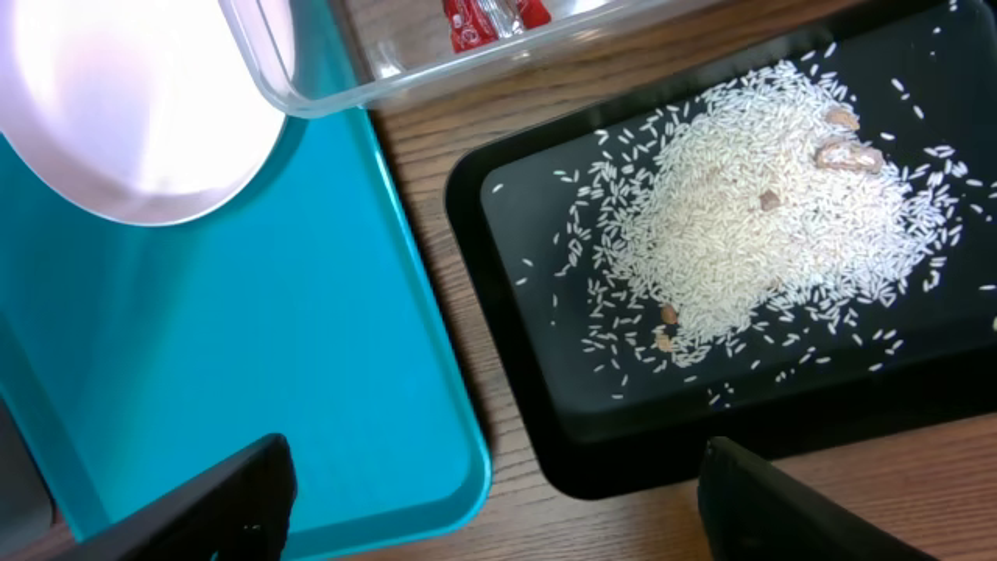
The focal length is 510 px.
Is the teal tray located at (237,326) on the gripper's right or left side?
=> Left
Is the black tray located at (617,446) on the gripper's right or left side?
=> Right
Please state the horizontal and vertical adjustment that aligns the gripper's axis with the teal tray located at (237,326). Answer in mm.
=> Left: 159 mm and down: 84 mm
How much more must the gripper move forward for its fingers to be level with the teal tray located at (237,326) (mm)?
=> 196 mm
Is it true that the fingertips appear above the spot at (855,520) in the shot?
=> Yes
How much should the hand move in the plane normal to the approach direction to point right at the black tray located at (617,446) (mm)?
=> Right: 70 mm and down: 137 mm
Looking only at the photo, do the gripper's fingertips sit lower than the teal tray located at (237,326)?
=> Yes
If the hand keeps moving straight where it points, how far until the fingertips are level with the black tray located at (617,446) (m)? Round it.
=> 0.15 m
